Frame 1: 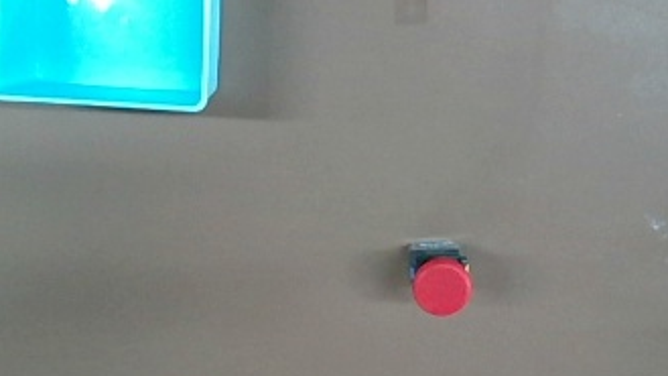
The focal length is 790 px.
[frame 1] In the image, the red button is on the right.
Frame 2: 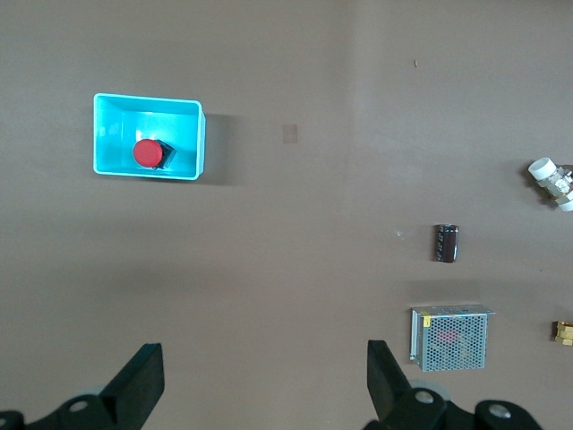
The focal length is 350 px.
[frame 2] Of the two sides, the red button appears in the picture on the left.
